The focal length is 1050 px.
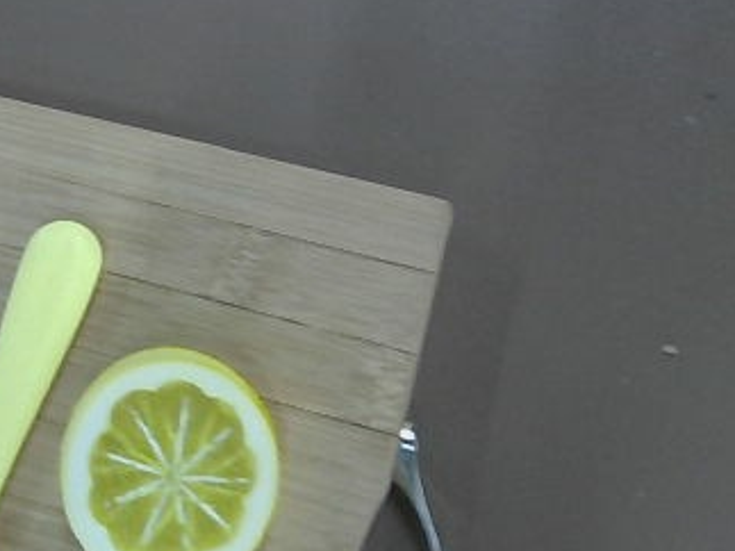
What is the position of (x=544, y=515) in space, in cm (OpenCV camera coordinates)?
(4.8, 6.6, 29.8)

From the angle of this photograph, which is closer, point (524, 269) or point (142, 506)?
point (142, 506)

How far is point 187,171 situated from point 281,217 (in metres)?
0.030

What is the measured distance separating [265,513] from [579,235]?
11.6cm

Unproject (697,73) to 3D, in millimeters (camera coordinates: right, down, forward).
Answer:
(92, -57, 302)

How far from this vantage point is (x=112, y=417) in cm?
27.5

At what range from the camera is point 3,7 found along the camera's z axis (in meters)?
0.319

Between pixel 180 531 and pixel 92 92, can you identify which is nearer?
pixel 180 531

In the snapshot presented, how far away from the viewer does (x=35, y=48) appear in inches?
12.47

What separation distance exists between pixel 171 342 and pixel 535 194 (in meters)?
0.111

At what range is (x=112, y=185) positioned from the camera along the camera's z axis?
0.295m

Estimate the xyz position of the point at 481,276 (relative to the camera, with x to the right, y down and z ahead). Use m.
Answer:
(0.032, 0.000, 0.303)

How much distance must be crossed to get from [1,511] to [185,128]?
12.2cm

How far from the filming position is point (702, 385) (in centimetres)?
29.7

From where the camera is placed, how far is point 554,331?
30.1cm

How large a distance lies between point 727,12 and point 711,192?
0.051 meters

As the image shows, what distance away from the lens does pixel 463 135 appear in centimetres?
30.6

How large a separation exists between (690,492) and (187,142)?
16.8cm

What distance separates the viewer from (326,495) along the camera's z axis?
286 millimetres

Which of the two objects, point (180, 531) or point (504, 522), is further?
point (504, 522)

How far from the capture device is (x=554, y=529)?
29.7 centimetres
